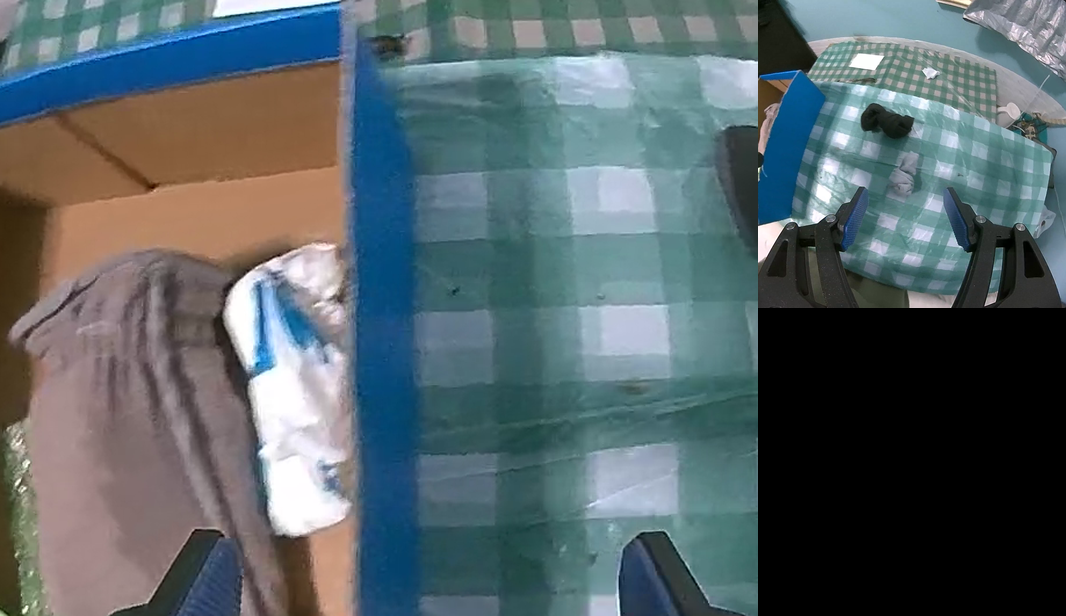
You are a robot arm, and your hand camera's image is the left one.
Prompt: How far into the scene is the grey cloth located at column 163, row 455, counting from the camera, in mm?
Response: That's 244 mm.

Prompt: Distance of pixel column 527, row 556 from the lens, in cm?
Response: Around 25.7 cm.

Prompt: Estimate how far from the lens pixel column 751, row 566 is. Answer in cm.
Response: Around 23.6 cm.

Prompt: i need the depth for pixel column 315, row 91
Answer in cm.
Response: 24.2 cm, roughly.

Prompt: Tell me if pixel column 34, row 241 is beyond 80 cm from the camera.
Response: Nope.

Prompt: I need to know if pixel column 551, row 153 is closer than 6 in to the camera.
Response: Nope.

